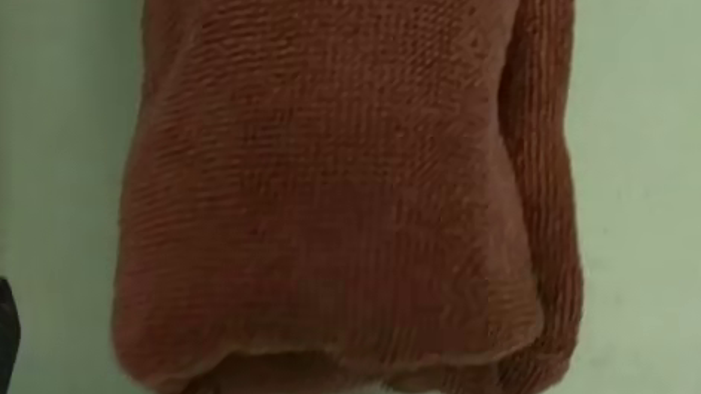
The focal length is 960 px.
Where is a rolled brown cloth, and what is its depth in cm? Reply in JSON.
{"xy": [350, 101], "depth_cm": 13.1}
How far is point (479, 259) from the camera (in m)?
0.138
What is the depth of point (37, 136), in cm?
19.9
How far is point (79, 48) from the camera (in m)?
0.198
